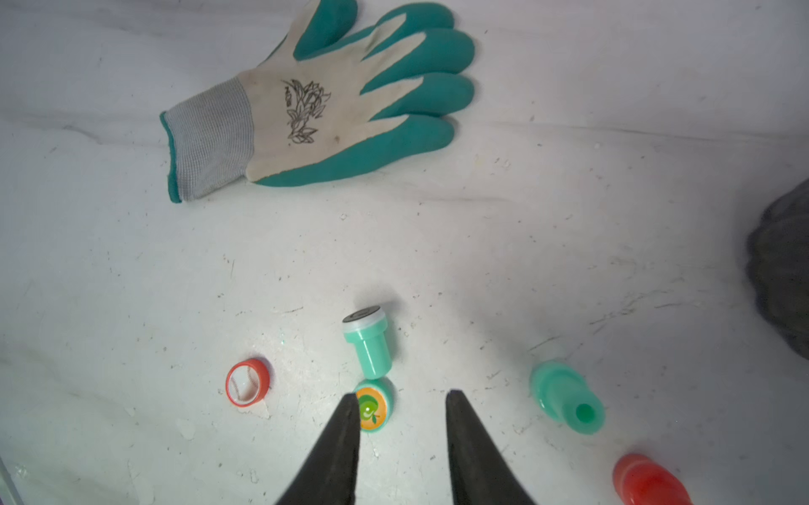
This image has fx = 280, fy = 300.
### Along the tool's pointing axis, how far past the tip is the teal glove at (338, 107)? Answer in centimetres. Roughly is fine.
15 cm

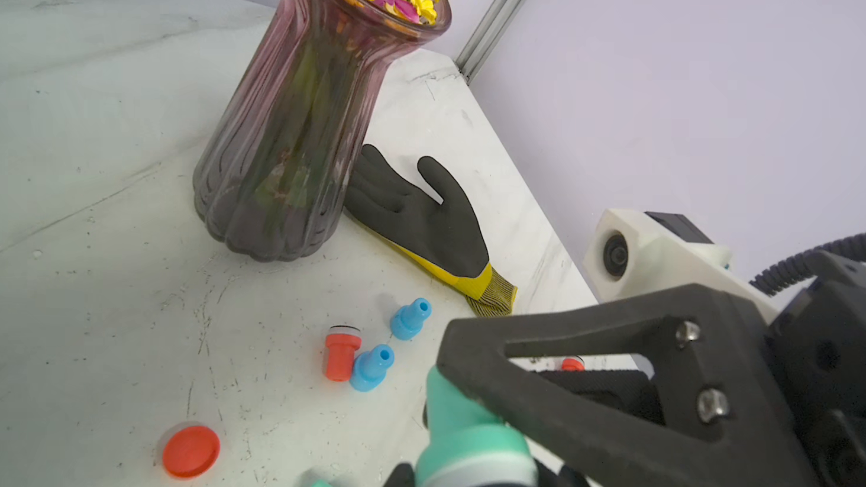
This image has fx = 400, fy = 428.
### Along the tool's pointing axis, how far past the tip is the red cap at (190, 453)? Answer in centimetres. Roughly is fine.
10 cm

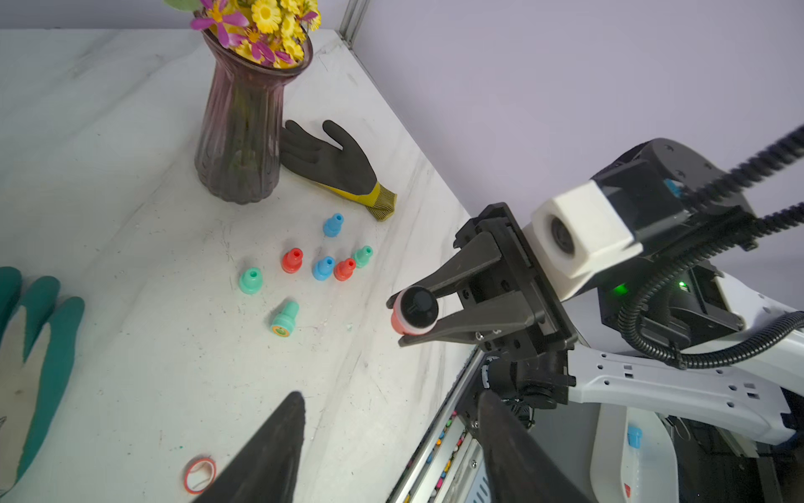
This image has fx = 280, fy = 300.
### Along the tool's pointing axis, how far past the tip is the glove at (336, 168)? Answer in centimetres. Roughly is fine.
44 cm

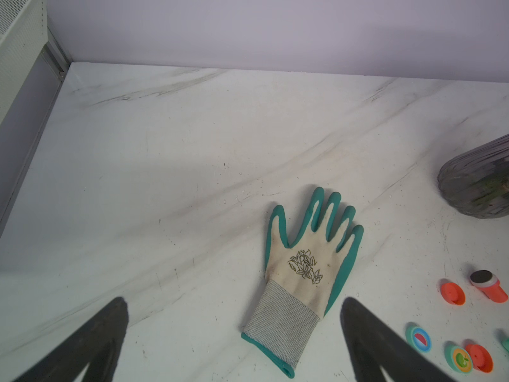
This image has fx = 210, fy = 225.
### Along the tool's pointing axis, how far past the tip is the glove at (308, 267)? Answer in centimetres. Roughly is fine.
15 cm

